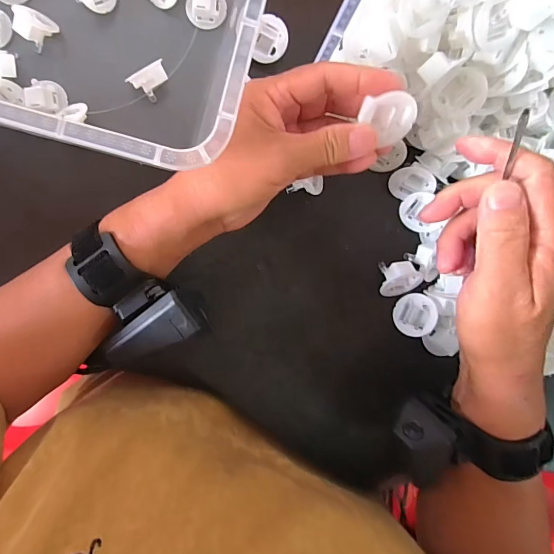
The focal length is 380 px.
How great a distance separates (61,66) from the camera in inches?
10.99

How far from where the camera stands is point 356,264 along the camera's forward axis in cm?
32.2

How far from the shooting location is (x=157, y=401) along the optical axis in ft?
0.870

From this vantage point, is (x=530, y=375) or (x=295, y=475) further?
(x=295, y=475)

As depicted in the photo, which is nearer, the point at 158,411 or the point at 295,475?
the point at 158,411

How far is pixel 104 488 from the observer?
0.187 m

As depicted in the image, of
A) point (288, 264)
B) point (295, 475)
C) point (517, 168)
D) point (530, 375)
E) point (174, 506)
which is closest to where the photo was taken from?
point (174, 506)

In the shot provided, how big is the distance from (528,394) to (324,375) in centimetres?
13.0

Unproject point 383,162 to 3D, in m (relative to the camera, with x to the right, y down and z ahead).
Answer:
(0.083, -0.093, 0.316)

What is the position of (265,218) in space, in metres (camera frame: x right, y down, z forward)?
(-0.012, -0.048, 0.303)

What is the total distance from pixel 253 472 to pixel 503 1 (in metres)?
0.326

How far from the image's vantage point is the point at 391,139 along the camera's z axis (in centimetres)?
23.4

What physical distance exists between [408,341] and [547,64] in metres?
0.214

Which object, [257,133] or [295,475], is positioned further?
[295,475]

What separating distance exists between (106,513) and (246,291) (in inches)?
6.75

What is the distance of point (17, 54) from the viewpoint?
10.44 inches

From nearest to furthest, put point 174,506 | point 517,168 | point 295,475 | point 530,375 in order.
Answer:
point 174,506, point 517,168, point 530,375, point 295,475

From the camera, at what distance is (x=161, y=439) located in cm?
22.9

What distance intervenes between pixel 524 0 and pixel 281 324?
10.05 inches

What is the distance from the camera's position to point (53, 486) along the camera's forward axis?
0.178 metres

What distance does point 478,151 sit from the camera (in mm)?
225

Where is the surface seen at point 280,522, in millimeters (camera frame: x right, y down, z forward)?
(0, 132, 217)

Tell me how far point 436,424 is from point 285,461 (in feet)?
0.357
